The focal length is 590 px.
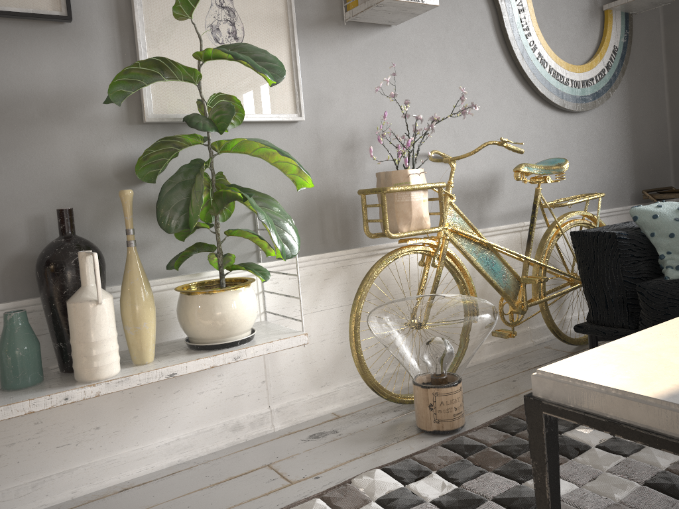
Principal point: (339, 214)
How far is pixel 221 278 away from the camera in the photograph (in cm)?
178

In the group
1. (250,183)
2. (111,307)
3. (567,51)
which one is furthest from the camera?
(567,51)

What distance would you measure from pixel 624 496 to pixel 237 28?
179cm

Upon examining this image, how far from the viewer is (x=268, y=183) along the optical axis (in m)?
2.10

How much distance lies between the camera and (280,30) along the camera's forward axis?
211 cm

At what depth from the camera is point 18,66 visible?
1673mm

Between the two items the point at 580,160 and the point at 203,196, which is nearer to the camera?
the point at 203,196

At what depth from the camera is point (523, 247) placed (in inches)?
112

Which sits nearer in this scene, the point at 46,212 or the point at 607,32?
the point at 46,212

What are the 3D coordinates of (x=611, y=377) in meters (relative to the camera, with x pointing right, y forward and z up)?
(0.40, 0.87, -0.24)

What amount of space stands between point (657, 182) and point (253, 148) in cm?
278

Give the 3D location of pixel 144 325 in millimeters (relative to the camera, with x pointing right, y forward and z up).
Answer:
(-533, 1606, -305)

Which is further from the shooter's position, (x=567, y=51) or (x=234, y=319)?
(x=567, y=51)

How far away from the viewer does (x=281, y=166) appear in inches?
71.4

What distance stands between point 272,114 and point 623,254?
1.40m

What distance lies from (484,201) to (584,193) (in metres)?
0.56

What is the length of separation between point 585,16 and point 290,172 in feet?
7.23

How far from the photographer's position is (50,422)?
170 centimetres

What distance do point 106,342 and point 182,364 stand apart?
212mm

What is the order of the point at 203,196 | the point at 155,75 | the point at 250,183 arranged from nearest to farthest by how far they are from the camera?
the point at 155,75, the point at 203,196, the point at 250,183

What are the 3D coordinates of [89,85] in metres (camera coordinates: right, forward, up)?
(-0.76, 1.78, 0.39)

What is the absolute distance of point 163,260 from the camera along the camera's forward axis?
1.89 meters

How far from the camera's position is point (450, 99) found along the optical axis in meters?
2.60
